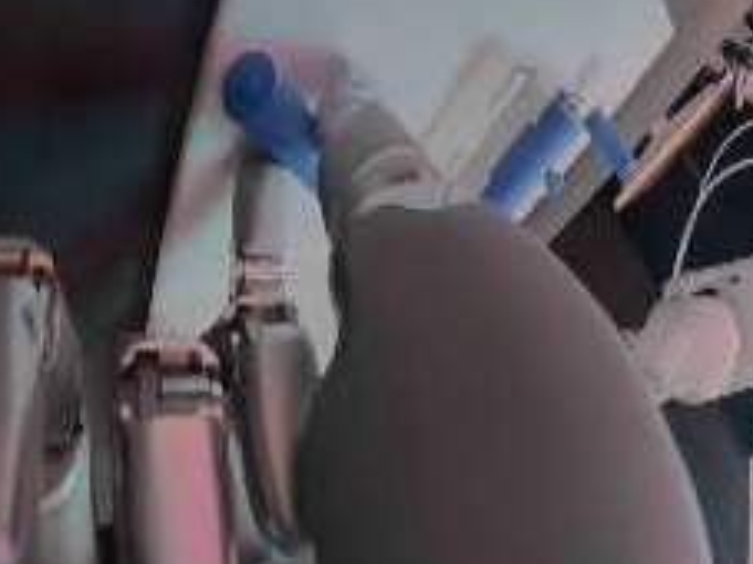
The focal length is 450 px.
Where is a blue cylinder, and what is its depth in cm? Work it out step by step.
Position in the image: (260, 94)
Endpoints: (249, 141), (302, 101)
Span in pixels = √((302 − 249)² + (141 − 101)²) = 66 px
Real span ≈ 1.6 cm
Depth = focal length × real span / span in pixels = 450 × 1.6 / 66 = 10.9 cm
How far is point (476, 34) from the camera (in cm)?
14.6
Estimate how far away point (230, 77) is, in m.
0.10
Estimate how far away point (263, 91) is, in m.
0.10
